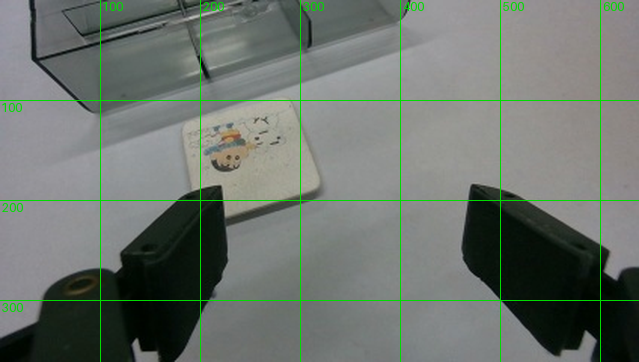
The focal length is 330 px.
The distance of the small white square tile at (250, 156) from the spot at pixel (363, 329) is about 9.3 centimetres.
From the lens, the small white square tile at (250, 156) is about 15.9 centimetres away.
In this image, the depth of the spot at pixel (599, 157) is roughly 16.8 centimetres.
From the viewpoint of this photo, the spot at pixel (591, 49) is 20.3 centimetres away.
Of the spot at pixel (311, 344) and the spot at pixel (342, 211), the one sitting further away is the spot at pixel (342, 211).
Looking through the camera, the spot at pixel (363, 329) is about 13.2 centimetres away.
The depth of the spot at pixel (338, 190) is 15.6 centimetres.
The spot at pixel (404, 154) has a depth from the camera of 16.6 centimetres.
